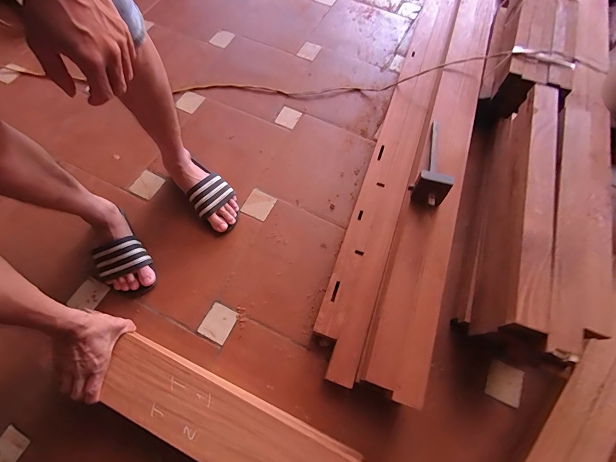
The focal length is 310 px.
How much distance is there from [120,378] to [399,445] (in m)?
0.56

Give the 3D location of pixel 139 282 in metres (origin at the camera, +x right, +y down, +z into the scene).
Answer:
(-0.387, 0.118, 0.712)

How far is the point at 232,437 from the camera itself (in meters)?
0.52

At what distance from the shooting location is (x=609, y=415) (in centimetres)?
61.8

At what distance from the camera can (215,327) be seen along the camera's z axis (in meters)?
0.70

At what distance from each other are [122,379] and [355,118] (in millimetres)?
877

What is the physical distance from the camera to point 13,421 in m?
0.62

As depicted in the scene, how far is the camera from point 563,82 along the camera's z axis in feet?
2.74

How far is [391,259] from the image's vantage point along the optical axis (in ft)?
2.27

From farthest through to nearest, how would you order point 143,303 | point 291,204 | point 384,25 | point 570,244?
point 384,25, point 291,204, point 143,303, point 570,244

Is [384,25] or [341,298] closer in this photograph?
[341,298]

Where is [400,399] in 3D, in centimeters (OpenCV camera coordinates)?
(16.6, 30.2, 55.7)

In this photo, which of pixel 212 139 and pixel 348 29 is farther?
pixel 348 29

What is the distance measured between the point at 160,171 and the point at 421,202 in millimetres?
688

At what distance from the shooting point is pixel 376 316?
618 mm

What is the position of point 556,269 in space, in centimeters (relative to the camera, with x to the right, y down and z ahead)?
(44.9, 7.0, 56.1)

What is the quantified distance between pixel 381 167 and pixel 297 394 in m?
0.58

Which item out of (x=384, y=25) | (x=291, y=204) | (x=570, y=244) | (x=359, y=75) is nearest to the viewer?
(x=570, y=244)

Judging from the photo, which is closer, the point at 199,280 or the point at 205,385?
the point at 205,385

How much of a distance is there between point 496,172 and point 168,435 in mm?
900

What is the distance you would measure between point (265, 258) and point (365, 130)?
0.50 meters

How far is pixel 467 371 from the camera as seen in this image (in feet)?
2.27

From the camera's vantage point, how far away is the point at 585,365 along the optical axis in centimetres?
63.3
